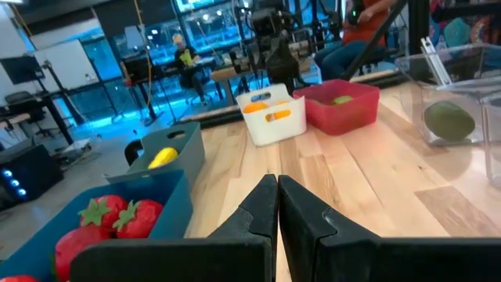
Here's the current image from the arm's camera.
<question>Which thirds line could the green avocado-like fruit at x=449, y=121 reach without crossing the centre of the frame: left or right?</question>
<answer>right</answer>
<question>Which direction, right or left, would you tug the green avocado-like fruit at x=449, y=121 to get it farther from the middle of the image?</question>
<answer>right</answer>
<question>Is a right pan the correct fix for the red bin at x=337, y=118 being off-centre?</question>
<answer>yes</answer>
